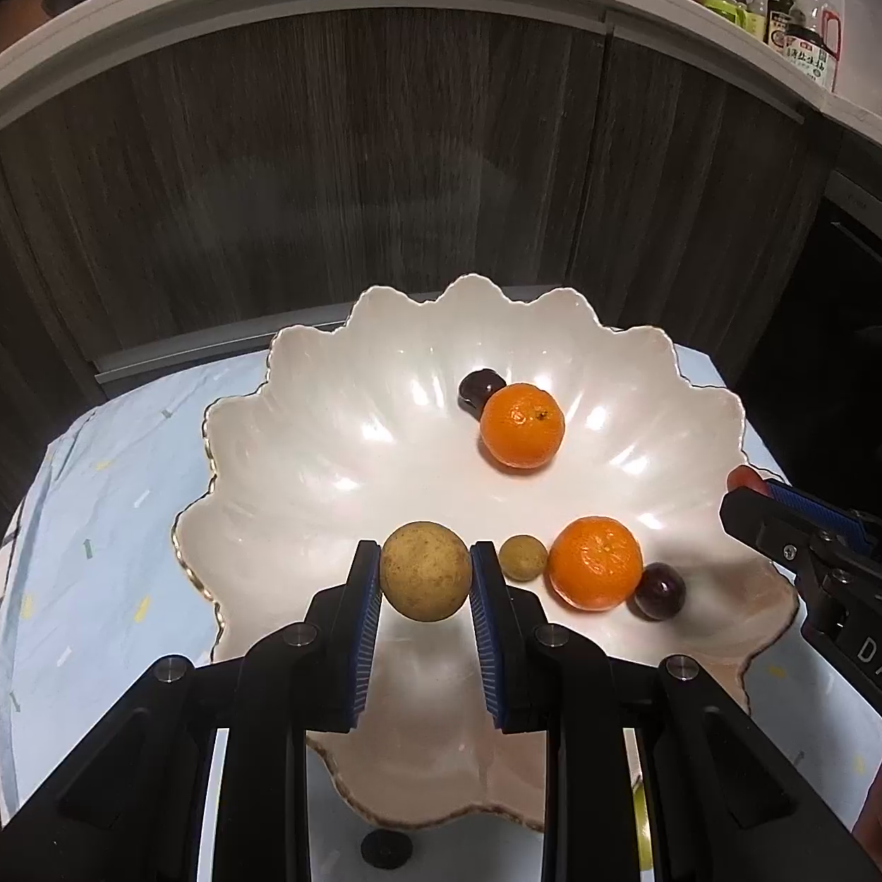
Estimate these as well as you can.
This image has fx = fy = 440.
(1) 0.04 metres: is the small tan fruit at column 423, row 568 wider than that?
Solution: no
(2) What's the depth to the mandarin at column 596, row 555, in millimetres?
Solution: Estimated at 177 millimetres.
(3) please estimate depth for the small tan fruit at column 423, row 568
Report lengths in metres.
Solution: Roughly 0.105 metres.
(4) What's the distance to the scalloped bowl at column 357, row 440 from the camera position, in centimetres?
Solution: Looks like 24.6 centimetres.
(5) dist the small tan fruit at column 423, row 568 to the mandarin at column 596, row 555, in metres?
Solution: Straight line: 0.106 metres.
